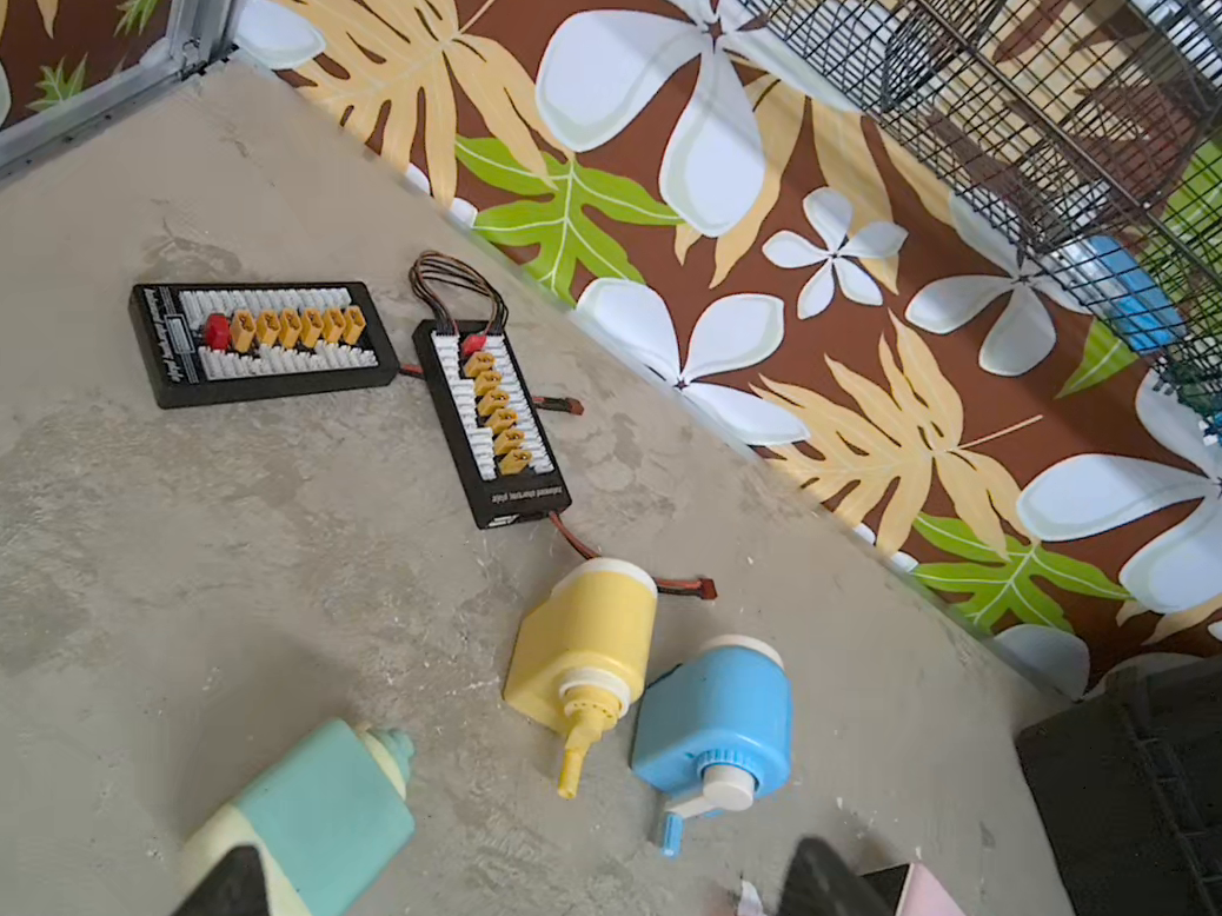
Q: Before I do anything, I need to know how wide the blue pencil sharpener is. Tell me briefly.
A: Roughly 0.096 m.
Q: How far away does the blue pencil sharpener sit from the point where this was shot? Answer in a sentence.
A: Its depth is about 0.419 m.
